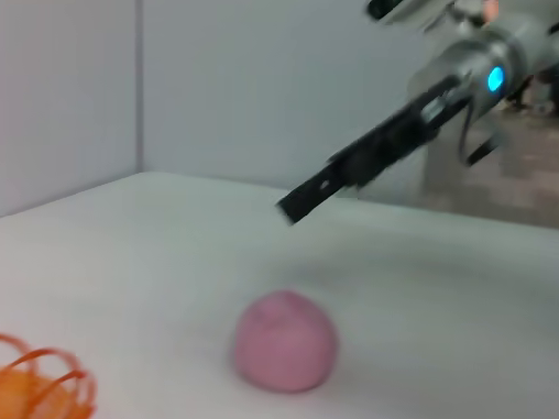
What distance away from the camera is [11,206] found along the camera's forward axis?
2.169 ft

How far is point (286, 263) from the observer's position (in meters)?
0.572

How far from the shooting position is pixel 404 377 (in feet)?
1.308

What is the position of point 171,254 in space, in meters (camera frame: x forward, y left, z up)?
(0.577, 0.093, -0.039)

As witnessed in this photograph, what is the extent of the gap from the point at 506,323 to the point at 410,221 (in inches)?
9.86

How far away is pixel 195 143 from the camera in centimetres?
85.0

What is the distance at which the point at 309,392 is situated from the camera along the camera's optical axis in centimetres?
37.6

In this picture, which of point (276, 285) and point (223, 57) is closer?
point (276, 285)

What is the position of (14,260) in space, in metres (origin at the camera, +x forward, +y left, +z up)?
(0.544, 0.213, -0.041)

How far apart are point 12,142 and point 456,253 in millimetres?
434

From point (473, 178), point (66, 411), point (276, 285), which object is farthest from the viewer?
point (473, 178)

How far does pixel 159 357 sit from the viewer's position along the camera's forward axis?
404mm

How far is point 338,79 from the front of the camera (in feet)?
2.571

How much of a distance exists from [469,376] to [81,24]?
541mm

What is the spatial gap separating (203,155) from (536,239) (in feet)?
1.335

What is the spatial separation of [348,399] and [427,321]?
0.128 m

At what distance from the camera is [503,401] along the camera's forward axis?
1.244 ft

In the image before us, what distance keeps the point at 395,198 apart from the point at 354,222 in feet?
0.383

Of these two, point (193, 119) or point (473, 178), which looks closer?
point (193, 119)

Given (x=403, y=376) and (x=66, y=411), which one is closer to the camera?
(x=66, y=411)

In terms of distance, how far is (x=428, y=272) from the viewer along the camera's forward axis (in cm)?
57.2

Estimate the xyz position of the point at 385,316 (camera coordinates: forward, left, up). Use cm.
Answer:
(48.1, -7.6, -7.6)

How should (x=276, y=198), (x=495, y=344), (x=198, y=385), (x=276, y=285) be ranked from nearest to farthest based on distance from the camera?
(x=198, y=385)
(x=495, y=344)
(x=276, y=285)
(x=276, y=198)
